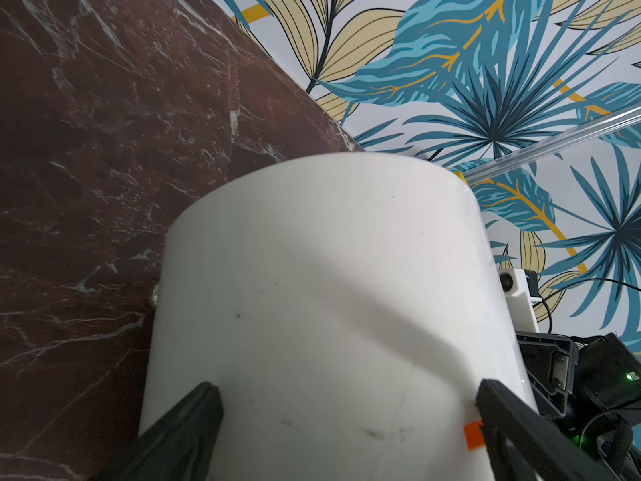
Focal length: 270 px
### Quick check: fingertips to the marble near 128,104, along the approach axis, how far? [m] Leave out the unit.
0.215

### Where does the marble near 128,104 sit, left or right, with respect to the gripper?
left

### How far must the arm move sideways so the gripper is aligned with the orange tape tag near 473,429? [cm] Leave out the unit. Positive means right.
4.3

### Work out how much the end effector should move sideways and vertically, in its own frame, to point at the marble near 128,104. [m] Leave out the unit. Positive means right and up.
-0.205, 0.080

